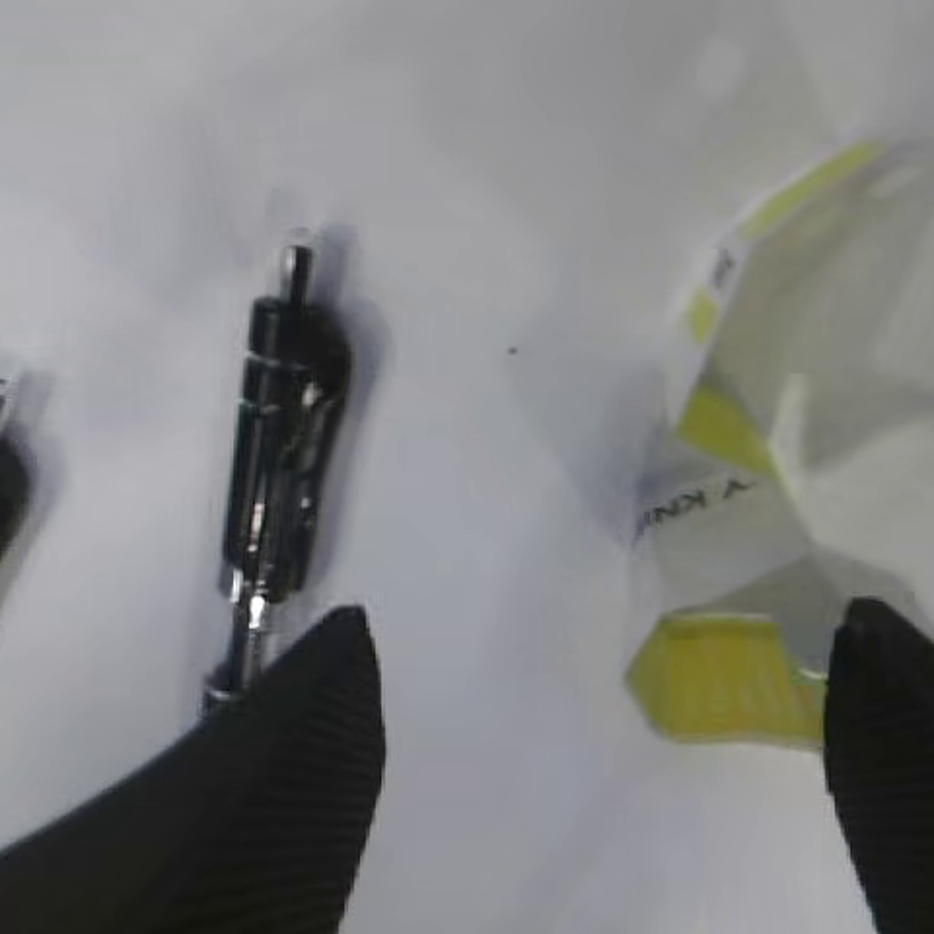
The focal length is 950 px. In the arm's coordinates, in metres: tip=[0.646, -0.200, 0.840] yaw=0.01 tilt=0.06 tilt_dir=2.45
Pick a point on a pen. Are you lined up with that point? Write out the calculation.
Pen: at (298, 360)
Spot straight below the gripper: (604, 483)
Offset right in the image ≈ -0.047 m
Offset up in the image ≈ 0.023 m
Image right, in the arm's axes = (cos(yaw), sin(yaw)) = (cos(0.01), sin(0.01)) = (1.000, 0.010)
Image up, in the arm's axes = (-sin(yaw), cos(yaw)) = (-0.010, 1.000)
Move = offset right · image right + offset up · image up = -0.047 · (1.000, 0.010) + 0.023 · (-0.010, 1.000) = (-0.047, 0.023) m
Target = tip + move = (0.646, -0.200) + (-0.047, 0.023) = (0.599, -0.177) m
Length of the move = √((-0.047)² + 0.023²) = 0.052 m
Lined up (within 0.02 m)? 0.052 ≥ 0.02, so no
